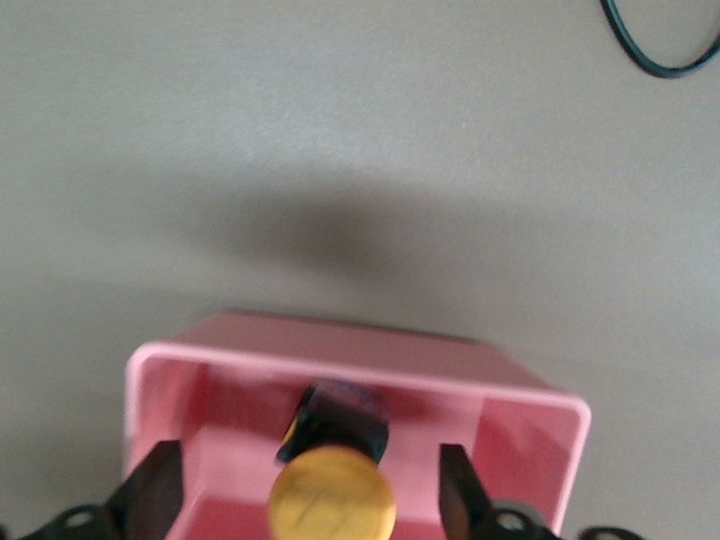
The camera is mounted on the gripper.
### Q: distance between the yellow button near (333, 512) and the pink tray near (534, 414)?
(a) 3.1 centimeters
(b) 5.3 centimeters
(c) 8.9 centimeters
(c)

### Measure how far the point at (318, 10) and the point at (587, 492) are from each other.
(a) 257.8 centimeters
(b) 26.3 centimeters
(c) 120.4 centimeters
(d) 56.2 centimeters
(b)

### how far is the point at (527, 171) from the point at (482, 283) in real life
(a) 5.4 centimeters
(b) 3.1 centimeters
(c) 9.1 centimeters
(a)

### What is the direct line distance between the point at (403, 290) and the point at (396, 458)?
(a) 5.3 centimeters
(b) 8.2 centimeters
(b)

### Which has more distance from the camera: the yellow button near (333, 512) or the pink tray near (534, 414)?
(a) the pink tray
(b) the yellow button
(a)

